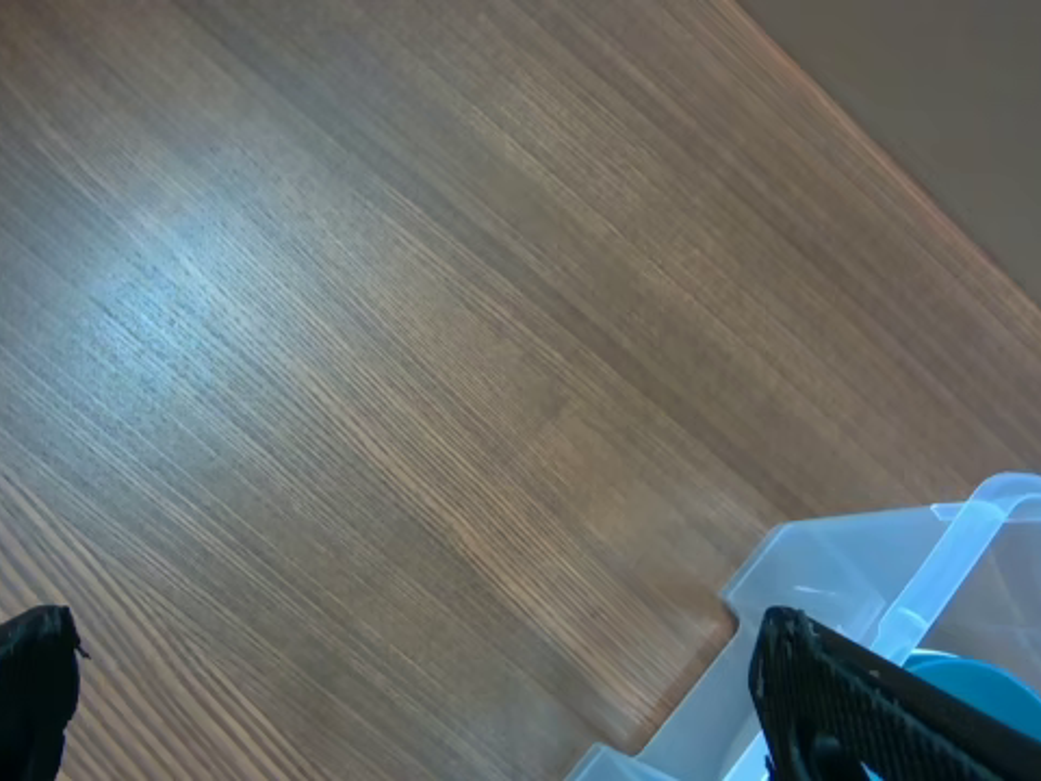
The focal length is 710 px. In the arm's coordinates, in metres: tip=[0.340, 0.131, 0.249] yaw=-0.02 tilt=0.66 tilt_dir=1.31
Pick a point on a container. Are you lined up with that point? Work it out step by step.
Container: pixel (931, 599)
Going straight down, the gripper lands at: (320, 553)
Offset right in the image ≈ 0.214 m
Offset up in the image ≈ -0.011 m
Image right, in the arm's axes = (cos(yaw), sin(yaw)) = (cos(-0.02), sin(-0.02)) = (1.000, -0.020)
Image up, in the arm's axes = (-sin(yaw), cos(yaw)) = (0.020, 1.000)
Move = offset right × image right + offset up × image up = 0.214 × (1.000, -0.020) + (-0.011) × (0.020, 1.000) = (0.214, -0.015) m
Goal = tip + move = (0.340, 0.131) + (0.214, -0.015) = (0.554, 0.116) m
Length of the move = √(0.214² + (-0.015)²) = 0.215 m
Lined up (within 0.02 m)? 0.215 ≥ 0.02, so no
